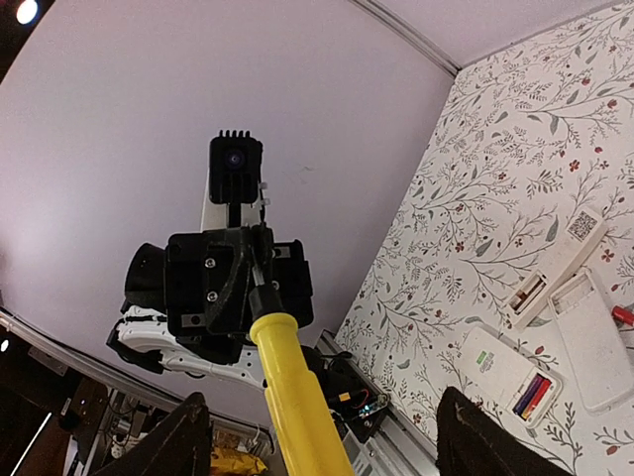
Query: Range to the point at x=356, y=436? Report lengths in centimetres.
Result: roughly 44.9 cm
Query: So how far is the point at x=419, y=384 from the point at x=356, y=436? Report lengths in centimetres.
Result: roughly 13.6 cm
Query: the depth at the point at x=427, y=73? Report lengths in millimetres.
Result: roughly 765 mm
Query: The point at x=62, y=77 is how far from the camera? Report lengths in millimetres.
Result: roughly 511 mm
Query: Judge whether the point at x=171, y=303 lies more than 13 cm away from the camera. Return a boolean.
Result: true
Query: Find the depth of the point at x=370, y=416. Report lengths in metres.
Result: roughly 0.445 m
